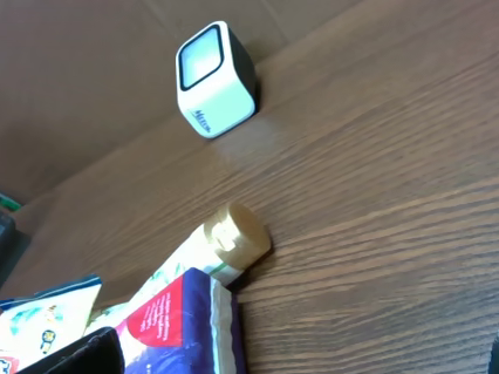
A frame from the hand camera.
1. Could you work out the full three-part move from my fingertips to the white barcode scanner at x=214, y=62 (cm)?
left: 11.2 cm, up: 4.2 cm, forward: 42.4 cm
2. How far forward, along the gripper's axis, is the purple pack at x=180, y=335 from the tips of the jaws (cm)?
9.0 cm
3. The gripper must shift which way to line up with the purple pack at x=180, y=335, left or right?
left
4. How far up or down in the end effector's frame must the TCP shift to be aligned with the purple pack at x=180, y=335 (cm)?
down: 8.0 cm
